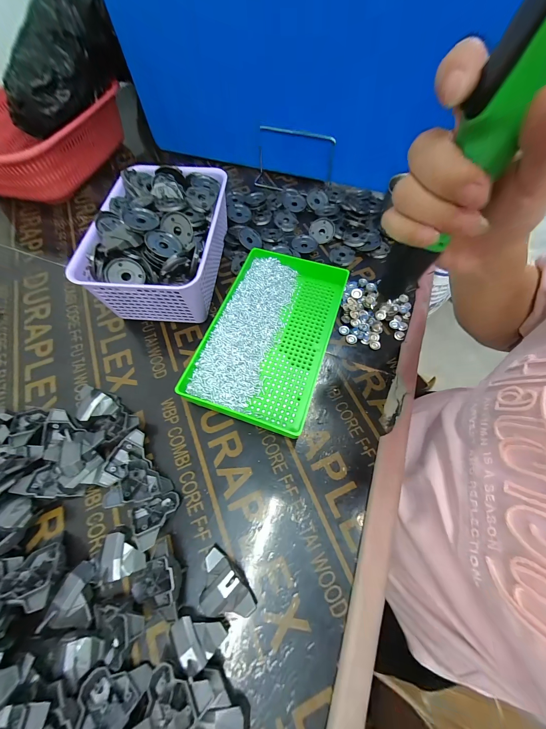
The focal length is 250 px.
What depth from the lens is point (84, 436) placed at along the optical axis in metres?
0.277

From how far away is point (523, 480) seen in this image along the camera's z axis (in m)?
0.187

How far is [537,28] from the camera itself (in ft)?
0.346

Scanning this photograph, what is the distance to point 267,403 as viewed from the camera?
11.91 inches

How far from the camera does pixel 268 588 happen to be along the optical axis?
237 mm

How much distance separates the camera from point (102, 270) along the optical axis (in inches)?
12.15

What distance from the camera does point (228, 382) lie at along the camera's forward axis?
29.9cm

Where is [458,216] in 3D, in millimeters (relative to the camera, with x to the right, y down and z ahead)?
(107, -85, 145)

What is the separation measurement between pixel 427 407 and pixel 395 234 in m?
0.292

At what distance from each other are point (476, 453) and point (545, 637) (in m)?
0.118

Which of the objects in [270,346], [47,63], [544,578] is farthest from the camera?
[47,63]

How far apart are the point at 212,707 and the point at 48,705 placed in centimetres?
12.1

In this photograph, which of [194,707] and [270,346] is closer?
[194,707]

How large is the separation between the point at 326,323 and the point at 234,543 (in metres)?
0.281

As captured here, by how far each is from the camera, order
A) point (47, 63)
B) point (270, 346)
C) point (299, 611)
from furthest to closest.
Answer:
point (47, 63) → point (270, 346) → point (299, 611)

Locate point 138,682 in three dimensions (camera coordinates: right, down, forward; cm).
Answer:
(-11.0, 25.9, 20.5)

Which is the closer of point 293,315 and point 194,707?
point 194,707

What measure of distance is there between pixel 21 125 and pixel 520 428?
87.5 cm

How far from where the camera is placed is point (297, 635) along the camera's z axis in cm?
22.2

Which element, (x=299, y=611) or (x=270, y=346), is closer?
(x=299, y=611)

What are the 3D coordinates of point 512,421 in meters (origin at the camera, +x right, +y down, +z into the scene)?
(0.193, 0.046, 0.202)

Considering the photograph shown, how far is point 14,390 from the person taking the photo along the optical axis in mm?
325

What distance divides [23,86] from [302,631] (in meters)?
0.834
